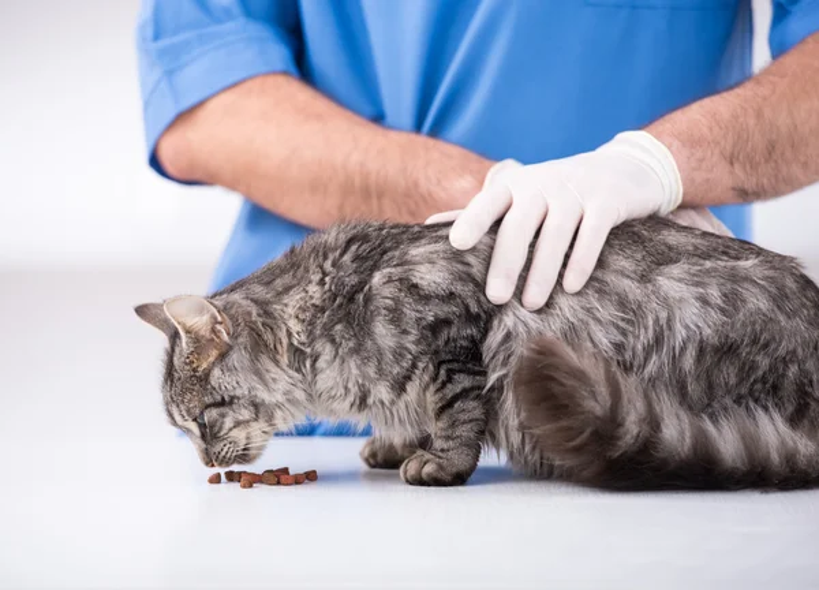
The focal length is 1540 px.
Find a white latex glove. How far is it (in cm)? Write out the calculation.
Pixel: (564, 211)
Opposite edges: (460, 249), (673, 159)
Size in the image = √((673 - 460)² + (249 - 159)²) = 231 px
Physical size ≈ 17.5 cm
Depth = focal length × physical size / size in the image = 1540 × 17.5 / 231 = 116.7 cm
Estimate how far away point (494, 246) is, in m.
1.138
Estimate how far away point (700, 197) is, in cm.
128.5
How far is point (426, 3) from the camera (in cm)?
138.5
